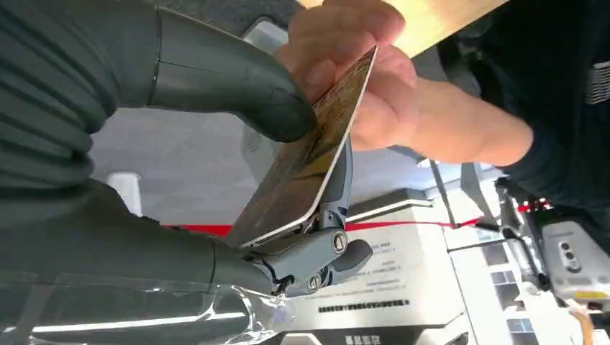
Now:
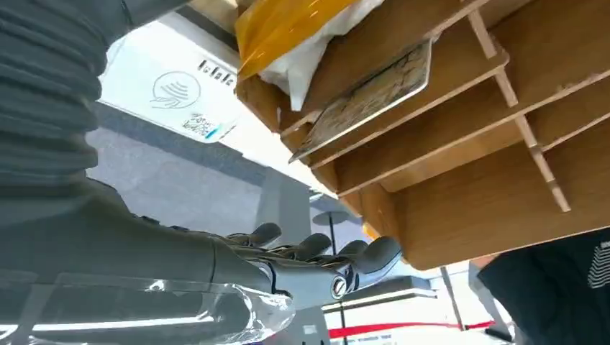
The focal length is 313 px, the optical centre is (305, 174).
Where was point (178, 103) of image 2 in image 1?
out of view
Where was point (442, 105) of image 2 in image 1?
out of view
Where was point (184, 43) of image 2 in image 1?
out of view
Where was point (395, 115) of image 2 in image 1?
out of view
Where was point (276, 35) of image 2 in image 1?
out of view
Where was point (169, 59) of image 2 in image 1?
out of view
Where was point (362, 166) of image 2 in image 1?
out of view
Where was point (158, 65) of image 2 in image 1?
out of view
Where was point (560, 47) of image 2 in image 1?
out of view
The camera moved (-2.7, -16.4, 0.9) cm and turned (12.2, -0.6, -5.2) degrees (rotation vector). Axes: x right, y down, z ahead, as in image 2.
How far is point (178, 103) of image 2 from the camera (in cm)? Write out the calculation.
In image 1: out of view, so can't triangulate
Estimated depth: about 20.6 cm
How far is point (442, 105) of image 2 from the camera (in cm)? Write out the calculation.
In image 1: out of view, so can't triangulate
Estimated depth: about 15.8 cm
